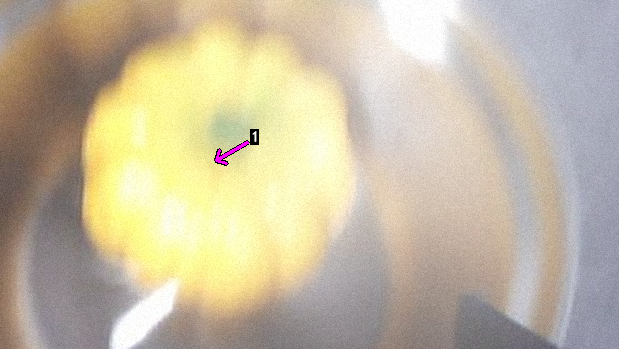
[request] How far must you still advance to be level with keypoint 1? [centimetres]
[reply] ~9.8 cm.
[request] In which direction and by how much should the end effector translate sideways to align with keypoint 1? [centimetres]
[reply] Right 0.3 cm.
